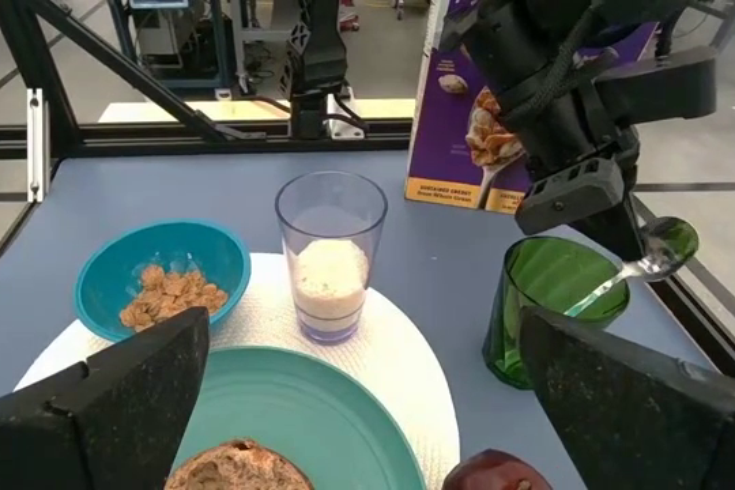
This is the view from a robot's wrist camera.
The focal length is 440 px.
1. How much more must the gripper move forward for its fingers to be level with the green cup?
23.8 cm
2. Advance the TCP 40 cm along its approach direction: would it remain short of the spoon at pixel (668, 233)? Answer yes or no.
no
3. Which direction, left or right, aligns the end effector with the spoon at pixel (668, 233)?
right
